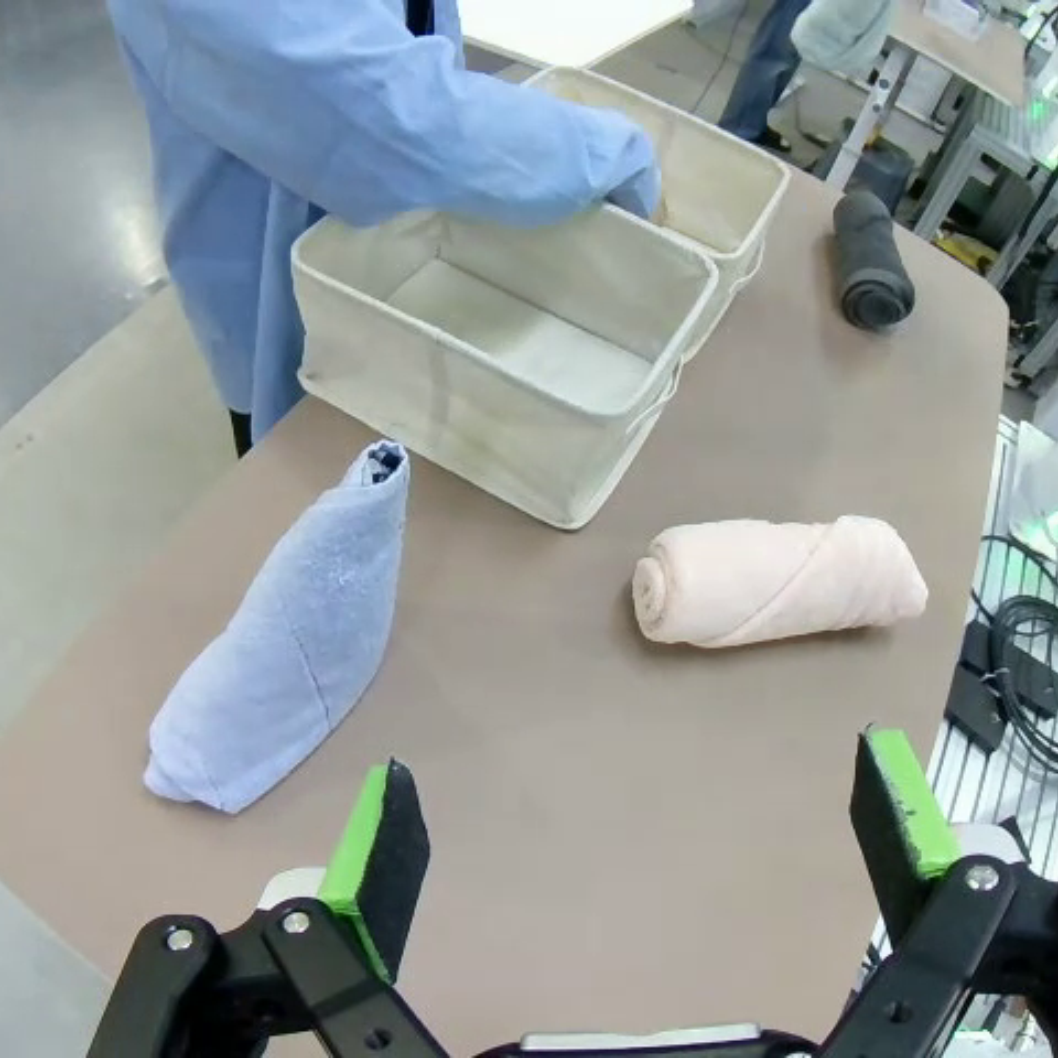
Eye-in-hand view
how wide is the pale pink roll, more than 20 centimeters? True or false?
false

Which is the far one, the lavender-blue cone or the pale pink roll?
the pale pink roll

